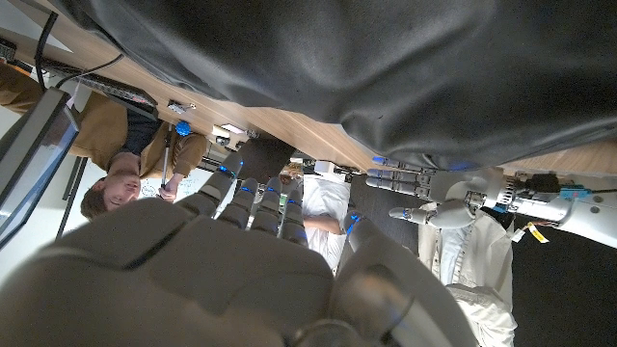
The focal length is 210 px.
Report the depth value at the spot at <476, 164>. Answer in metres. around 0.181 m
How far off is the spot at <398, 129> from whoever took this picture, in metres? around 0.218 m
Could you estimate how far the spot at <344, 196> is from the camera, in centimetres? around 178.7 cm
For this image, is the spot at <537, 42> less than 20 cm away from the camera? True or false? true
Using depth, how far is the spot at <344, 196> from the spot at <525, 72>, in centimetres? around 168.9 cm
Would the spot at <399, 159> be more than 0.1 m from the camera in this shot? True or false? true
